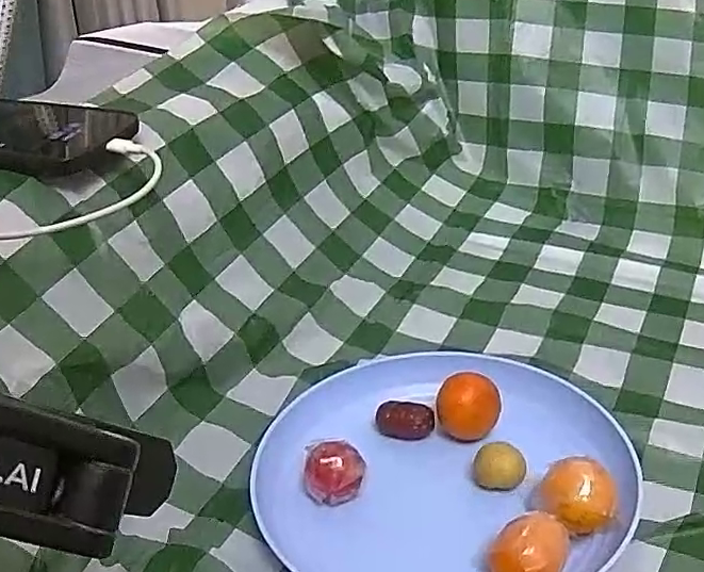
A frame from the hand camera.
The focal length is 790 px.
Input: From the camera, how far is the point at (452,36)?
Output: From the lens, the point at (452,36) is about 27.6 inches away.
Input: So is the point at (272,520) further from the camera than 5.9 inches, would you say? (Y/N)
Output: Y
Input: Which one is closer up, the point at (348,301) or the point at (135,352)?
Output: Between the point at (348,301) and the point at (135,352), the one closer to the camera is the point at (135,352).
